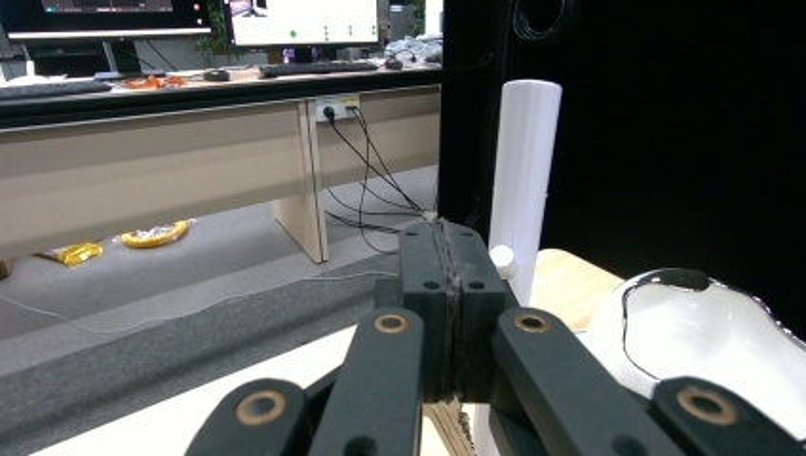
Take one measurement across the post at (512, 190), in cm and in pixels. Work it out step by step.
Actual size: about 2.0 cm
Opposite edges: (494, 188), (546, 194)
Size in the image = sqrt((546 - 494)^2 + (194 - 188)^2) = 52 px
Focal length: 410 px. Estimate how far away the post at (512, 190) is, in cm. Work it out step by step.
Distance from the camera = focal length * actual size / size in the image = 410 * 2.0 / 52 = 15.8 cm
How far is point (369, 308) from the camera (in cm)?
152.5
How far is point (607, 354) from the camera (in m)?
0.27
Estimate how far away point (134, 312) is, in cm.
150.5
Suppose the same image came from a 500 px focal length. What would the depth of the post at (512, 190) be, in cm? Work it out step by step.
Distance from the camera = focal length * actual size / size in the image = 500 * 2.0 / 52 = 19.2 cm
